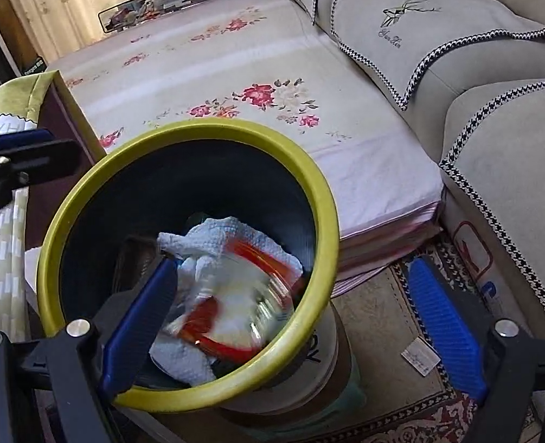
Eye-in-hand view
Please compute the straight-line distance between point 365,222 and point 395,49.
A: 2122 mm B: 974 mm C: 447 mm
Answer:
C
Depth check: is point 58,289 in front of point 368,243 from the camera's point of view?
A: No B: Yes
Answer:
B
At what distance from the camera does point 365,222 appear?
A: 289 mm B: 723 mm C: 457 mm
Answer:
B
